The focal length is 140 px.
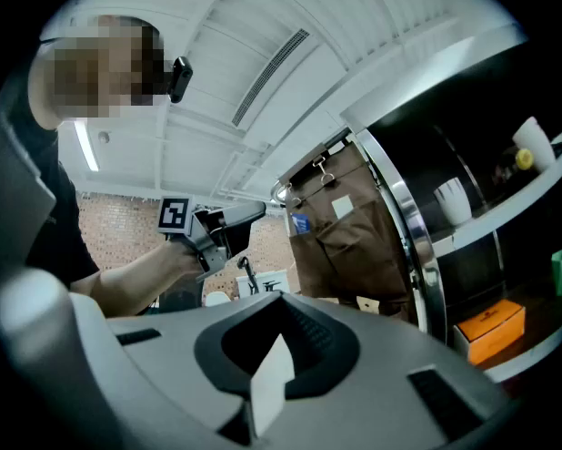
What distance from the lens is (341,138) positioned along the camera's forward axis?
262 mm

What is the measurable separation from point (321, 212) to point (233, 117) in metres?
1.91

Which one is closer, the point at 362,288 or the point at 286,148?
the point at 362,288

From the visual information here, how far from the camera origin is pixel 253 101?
1245mm

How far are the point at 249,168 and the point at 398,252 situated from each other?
2.82 metres

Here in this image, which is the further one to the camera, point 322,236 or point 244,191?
point 244,191

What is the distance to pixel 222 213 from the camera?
223mm

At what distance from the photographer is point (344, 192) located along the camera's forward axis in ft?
0.89

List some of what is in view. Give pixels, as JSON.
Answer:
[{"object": "thin white card", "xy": [270, 381]}]

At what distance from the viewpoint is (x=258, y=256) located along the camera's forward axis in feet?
10.33

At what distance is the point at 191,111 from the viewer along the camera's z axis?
55.02 inches

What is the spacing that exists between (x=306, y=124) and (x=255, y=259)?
2.86 meters

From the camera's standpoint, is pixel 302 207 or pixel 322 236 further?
pixel 302 207

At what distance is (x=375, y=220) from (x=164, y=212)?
35.0 cm

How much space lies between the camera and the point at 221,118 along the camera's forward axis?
1654 millimetres

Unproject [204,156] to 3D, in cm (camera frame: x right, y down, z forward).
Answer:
(-138.8, -123.2, 213.7)

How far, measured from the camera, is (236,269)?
2832mm

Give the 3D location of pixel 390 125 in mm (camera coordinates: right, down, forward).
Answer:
(213, -194, 187)
